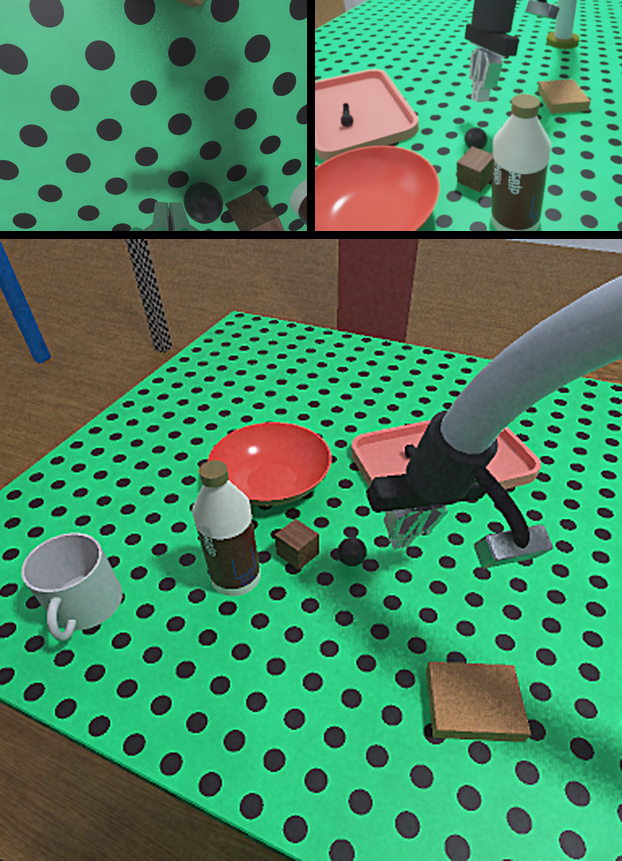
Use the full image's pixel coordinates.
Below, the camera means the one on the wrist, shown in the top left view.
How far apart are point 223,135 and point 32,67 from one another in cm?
18.2

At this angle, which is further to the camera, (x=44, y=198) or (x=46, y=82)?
(x=44, y=198)

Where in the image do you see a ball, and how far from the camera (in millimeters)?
(203, 203), 202 millimeters

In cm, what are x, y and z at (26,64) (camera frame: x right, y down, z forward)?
(-9.8, -3.9, 16.4)

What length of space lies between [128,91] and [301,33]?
157 millimetres

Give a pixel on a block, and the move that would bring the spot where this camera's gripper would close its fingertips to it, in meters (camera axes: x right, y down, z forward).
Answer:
(253, 213), offset (0.097, 0.028, 0.065)

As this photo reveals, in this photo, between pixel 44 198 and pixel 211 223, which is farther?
pixel 211 223

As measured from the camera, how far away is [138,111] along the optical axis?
7.55 inches

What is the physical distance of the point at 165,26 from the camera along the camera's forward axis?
166mm

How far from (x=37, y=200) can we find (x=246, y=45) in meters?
0.249

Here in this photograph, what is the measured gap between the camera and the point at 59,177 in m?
0.210

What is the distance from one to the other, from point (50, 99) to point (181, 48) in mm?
117

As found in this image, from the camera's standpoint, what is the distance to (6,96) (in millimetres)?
172

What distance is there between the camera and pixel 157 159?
215 millimetres

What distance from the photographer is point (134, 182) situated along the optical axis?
22.3 cm

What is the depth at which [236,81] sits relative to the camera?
192 millimetres

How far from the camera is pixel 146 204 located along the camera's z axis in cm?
23.8

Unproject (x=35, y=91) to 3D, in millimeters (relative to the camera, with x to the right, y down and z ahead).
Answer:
(-96, -20, 173)
